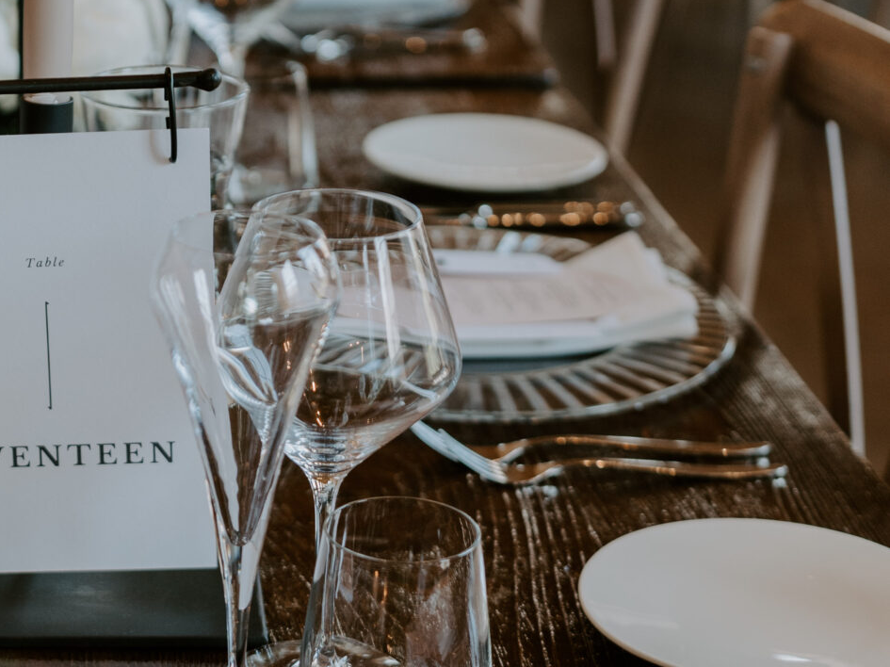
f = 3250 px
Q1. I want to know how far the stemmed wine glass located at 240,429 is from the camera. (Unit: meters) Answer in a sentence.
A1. The stemmed wine glass located at 240,429 appears at a camera distance of 1.22 meters.

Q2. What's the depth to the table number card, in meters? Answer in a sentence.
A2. The distance between the lens and the table number card is 1.30 meters.

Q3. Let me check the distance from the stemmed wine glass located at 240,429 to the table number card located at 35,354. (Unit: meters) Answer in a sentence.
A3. A string stretched from the stemmed wine glass located at 240,429 to the table number card located at 35,354 would measure 0.12 meters.

